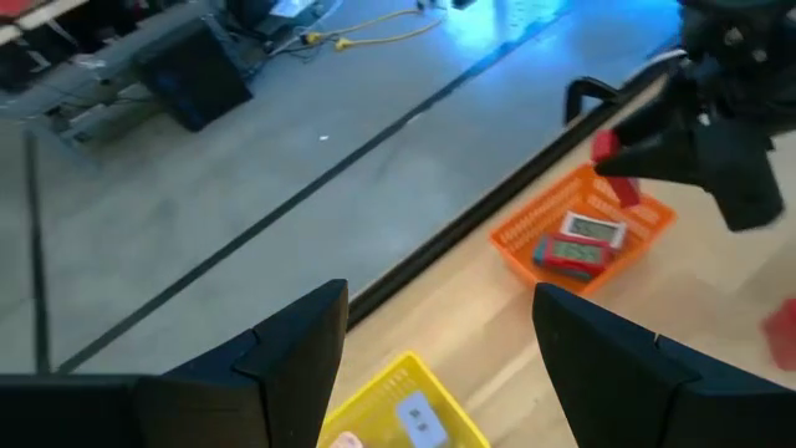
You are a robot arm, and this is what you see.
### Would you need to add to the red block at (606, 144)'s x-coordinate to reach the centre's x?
no

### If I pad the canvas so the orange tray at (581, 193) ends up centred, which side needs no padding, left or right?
left

